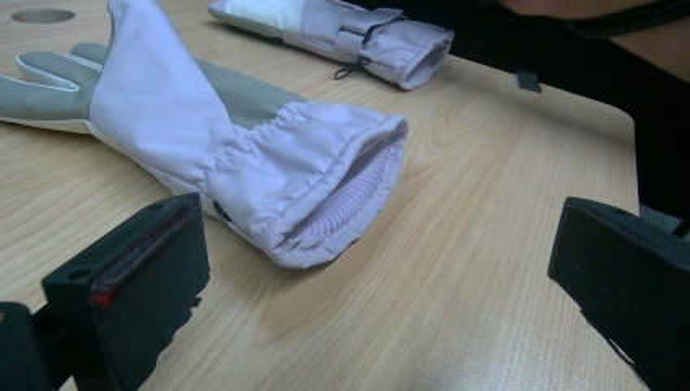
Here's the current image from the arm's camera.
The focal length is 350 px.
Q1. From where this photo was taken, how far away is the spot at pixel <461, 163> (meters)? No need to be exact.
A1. 0.23

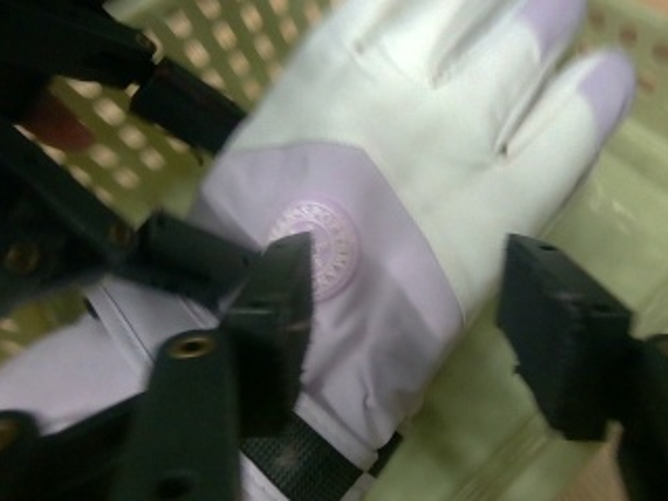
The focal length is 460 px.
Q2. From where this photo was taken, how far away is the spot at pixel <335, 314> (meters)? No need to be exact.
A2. 0.11

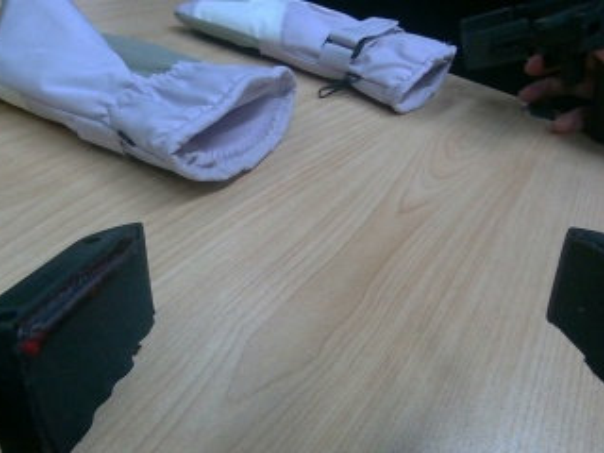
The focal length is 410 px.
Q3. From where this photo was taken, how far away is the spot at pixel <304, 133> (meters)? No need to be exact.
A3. 0.26

